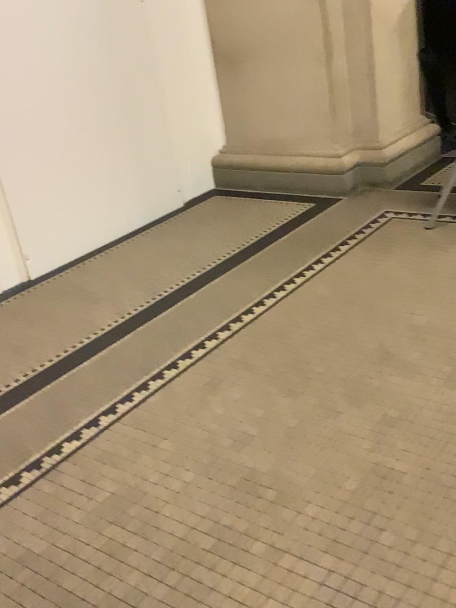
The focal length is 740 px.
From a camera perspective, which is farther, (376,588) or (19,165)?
(19,165)

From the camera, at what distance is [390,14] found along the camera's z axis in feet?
14.1

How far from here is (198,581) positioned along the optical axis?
181 cm

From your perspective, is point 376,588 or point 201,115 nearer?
point 376,588

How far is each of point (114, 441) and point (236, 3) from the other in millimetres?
2999

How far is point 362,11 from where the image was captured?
413 centimetres

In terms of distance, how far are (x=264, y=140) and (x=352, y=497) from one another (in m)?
3.07

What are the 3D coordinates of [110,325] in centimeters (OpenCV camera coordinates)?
(-50, 9, 321)

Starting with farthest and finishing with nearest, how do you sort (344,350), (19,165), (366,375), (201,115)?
(201,115)
(19,165)
(344,350)
(366,375)

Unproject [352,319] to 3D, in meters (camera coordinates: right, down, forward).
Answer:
(0.49, 0.06, 2.91)

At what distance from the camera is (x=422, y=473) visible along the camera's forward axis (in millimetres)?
2018

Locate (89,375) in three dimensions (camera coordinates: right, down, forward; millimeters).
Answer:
(-521, 267, 2842)

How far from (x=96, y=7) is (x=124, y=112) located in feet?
1.89

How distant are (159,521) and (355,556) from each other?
54cm

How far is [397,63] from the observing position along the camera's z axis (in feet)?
14.6

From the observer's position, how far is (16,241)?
3.80m

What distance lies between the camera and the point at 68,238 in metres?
4.07

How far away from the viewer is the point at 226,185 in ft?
15.8

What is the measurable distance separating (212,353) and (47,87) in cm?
183

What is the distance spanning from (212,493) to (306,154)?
9.36 ft

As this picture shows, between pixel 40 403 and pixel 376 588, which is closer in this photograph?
pixel 376 588

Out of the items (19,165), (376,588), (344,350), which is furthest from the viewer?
(19,165)

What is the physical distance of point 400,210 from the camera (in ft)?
13.0
